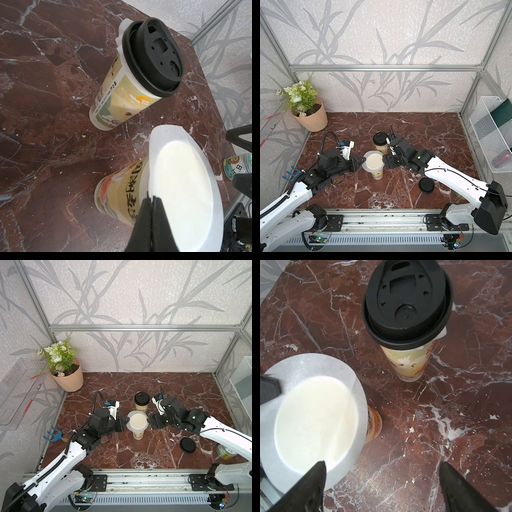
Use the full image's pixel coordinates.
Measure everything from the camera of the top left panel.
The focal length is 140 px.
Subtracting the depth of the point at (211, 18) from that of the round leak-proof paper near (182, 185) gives -20.5 in.
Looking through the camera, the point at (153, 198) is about 3.5 in away.
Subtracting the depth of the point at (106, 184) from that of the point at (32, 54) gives 2.8 in.
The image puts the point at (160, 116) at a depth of 15.5 in.
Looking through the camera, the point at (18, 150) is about 8.9 in away.
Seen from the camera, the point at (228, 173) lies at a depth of 18.1 in.
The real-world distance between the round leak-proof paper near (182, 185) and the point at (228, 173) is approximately 18.8 in.
